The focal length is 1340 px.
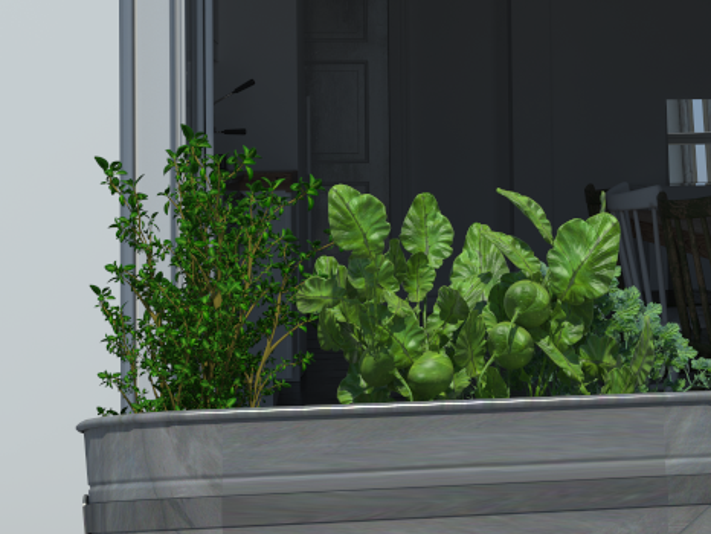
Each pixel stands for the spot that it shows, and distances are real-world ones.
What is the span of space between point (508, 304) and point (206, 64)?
1.76m

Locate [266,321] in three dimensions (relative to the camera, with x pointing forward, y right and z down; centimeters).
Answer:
(99, -6, 4)

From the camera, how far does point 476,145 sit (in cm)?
792

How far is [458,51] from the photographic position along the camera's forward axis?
7.87 meters

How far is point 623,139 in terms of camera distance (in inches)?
312

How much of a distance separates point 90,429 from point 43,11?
113cm

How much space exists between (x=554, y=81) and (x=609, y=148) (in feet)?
1.72

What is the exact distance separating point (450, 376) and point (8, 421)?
1.16 meters

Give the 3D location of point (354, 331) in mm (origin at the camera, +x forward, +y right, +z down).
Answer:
(989, 0, 46)

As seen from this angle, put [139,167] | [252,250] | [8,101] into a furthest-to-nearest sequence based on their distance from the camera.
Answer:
1. [139,167]
2. [8,101]
3. [252,250]

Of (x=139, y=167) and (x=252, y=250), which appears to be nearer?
(x=252, y=250)

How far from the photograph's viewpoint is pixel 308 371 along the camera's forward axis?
236 inches

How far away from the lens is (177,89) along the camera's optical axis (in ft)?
6.94

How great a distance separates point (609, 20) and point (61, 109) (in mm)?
6367

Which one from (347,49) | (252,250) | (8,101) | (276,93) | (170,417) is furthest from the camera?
(347,49)

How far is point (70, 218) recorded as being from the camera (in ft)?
6.37

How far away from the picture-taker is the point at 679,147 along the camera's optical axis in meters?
7.91

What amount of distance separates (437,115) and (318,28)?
0.87 meters

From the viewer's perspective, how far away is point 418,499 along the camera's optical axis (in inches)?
34.8

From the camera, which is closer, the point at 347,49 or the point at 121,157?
the point at 121,157

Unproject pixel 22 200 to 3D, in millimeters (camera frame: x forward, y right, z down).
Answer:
(1940, -462, -96)

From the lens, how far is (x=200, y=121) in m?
1.57

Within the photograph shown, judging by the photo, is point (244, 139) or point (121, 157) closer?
point (121, 157)
